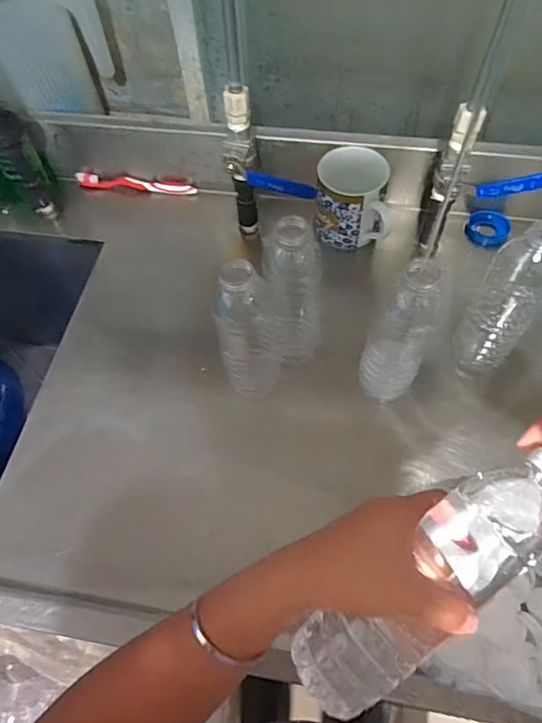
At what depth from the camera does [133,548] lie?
0.519 meters

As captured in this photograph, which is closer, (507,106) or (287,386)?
(287,386)

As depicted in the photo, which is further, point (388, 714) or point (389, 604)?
point (388, 714)

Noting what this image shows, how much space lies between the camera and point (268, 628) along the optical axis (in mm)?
301

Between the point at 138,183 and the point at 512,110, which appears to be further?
the point at 138,183

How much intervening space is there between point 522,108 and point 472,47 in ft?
0.367

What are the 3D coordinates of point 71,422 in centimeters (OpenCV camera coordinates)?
(-22.6, 6.9, 56.7)

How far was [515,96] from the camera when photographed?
2.209 feet

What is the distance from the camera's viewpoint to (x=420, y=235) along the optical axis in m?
0.688

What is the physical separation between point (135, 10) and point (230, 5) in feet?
0.520

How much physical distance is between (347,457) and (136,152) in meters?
0.532

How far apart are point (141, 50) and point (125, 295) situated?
0.377 metres

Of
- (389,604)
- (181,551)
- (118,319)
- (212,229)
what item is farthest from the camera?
(212,229)

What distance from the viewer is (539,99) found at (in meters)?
0.673

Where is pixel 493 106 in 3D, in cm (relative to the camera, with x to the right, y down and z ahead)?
(30.2, -34.7, 67.9)

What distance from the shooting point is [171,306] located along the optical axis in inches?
26.54

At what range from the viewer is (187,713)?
30.7 cm

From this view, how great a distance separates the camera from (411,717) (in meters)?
1.153

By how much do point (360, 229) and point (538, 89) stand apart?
308 mm

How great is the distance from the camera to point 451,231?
699 millimetres

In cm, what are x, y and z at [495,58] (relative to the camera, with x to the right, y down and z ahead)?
(29.3, -39.4, 65.0)

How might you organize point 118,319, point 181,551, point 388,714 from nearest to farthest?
point 181,551 → point 118,319 → point 388,714

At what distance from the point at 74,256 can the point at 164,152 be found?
0.265 metres
